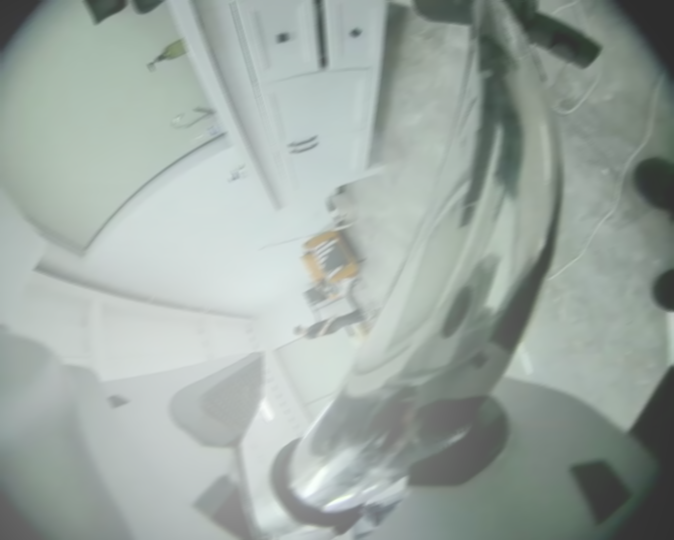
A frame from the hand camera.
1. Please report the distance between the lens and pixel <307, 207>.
1.76 meters
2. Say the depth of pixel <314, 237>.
2.31 meters
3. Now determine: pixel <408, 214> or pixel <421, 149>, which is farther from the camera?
pixel <408, 214>
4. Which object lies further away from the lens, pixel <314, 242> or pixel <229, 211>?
pixel <314, 242>
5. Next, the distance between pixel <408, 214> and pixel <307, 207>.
1.09 meters
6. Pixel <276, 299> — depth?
4.00 meters
